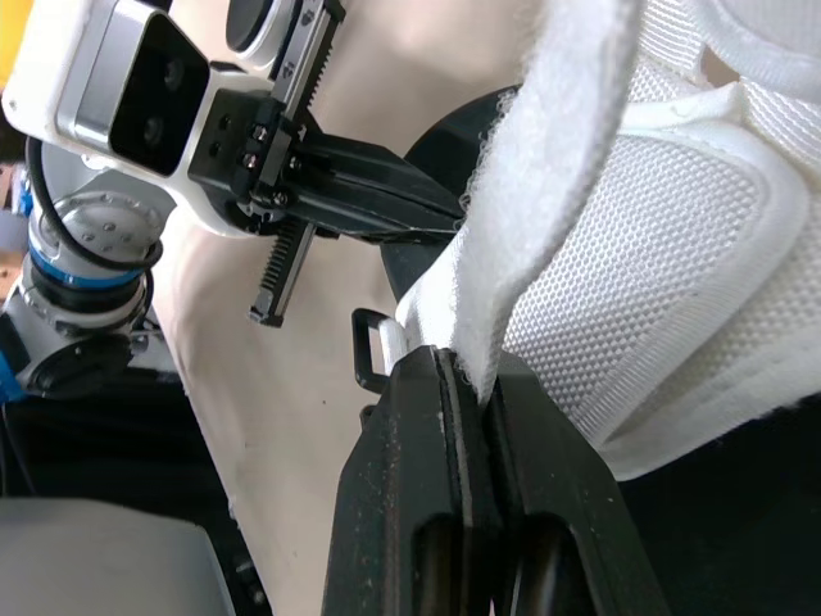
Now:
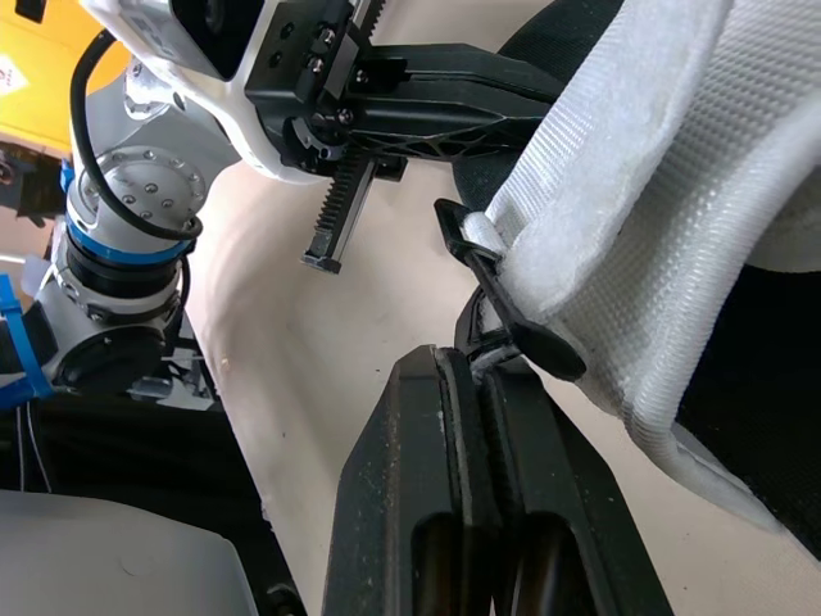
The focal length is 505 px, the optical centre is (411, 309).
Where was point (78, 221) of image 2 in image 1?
[41, 251]
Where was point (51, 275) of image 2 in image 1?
[17, 289]
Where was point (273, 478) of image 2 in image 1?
[239, 480]
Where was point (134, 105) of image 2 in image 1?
[80, 152]
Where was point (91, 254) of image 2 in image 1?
[56, 280]
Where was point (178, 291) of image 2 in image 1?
[143, 297]
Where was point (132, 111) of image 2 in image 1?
[80, 157]
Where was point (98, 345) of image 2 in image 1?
[69, 356]
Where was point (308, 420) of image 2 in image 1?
[268, 433]
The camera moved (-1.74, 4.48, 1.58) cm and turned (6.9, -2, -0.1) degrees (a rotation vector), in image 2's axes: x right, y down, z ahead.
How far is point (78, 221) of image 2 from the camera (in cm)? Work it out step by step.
Same point in image 1: (41, 251)
Lens distortion: small
Corrected for the turn = (41, 251) rotated by (-6.9, 2, 0.1) degrees = (70, 312)
Parallax in y = 312 - 221 = 91 px
Pixels from centre = 312 - 309 = 3 px
Depth = (focal length * move down - pixels from centre * move ahead) / parallax = (505 * 4.48 - 3 * 1.58) / 91 = (2262.4 - 4.74) / 91 = 2257.66 / 91 = 24.8 cm
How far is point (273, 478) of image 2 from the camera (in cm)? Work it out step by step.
Same point in image 1: (239, 480)
Lens distortion: small
Corrected for the turn = (239, 480) rotated by (-6.9, 2, 0.1) degrees = (250, 548)
Parallax in y = 548 - 478 = 70 px
Pixels from centre = 548 - 309 = 239 px
Depth = (focal length * move down - pixels from centre * move ahead) / parallax = (505 * 4.48 - 239 * 1.58) / 70 = (2262.4 - 377.62) / 70 = 1884.78 / 70 = 26.9 cm
